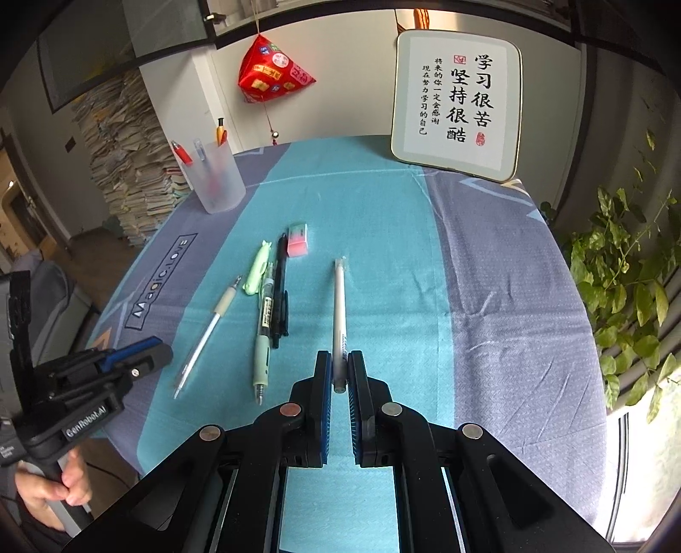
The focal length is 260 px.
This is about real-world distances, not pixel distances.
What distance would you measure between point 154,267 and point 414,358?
344 millimetres

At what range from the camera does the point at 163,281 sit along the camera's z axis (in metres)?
0.279

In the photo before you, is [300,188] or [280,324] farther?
[300,188]

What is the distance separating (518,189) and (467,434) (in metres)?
0.361

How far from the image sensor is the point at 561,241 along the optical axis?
434mm

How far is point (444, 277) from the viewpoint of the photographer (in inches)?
8.58

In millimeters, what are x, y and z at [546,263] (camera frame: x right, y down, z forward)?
(214, -29, 207)

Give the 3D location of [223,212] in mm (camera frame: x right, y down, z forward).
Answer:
(-171, -117, 353)

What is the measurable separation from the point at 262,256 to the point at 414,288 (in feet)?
0.495

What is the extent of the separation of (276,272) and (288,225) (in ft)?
0.268

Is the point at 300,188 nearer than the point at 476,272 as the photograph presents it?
No

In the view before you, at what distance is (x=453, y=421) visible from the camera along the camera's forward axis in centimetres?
14.5

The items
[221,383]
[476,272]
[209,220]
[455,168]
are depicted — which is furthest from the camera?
[209,220]

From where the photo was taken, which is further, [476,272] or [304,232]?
[304,232]

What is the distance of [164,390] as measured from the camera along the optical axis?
0.188m

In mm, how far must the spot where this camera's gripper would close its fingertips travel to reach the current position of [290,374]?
72

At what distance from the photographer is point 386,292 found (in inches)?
8.59

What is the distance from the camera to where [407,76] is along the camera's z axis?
0.944 ft

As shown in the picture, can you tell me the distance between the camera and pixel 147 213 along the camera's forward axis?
3.610ft

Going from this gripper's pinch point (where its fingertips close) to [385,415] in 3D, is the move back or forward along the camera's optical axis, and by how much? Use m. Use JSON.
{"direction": "back", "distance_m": 0.053}

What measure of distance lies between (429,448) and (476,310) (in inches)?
6.32

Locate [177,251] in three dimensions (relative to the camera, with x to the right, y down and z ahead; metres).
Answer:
(-0.224, -0.055, 0.313)

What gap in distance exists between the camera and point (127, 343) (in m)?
0.227

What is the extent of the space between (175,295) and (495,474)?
12.36 inches

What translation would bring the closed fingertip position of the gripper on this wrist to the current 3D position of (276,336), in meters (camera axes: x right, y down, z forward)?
(-0.049, 0.000, 0.071)

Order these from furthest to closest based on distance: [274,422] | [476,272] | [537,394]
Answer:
[476,272], [537,394], [274,422]

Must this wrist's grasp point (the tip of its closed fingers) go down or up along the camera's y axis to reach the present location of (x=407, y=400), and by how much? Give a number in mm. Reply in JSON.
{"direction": "down", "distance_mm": 37}
